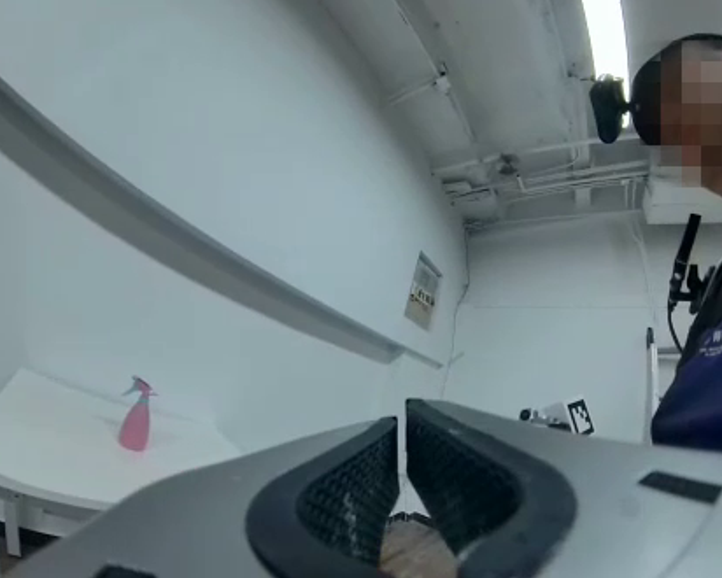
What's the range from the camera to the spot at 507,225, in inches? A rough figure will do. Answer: About 104 inches.
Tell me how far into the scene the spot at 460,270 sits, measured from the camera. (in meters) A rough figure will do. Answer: About 2.69 meters.
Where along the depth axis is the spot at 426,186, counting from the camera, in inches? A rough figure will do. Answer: About 86 inches.
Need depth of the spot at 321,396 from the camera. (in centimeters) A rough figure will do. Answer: About 156 centimeters.
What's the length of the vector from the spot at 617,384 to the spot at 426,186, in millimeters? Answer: About 2321 millimeters.
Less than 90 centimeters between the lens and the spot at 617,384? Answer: Nope.
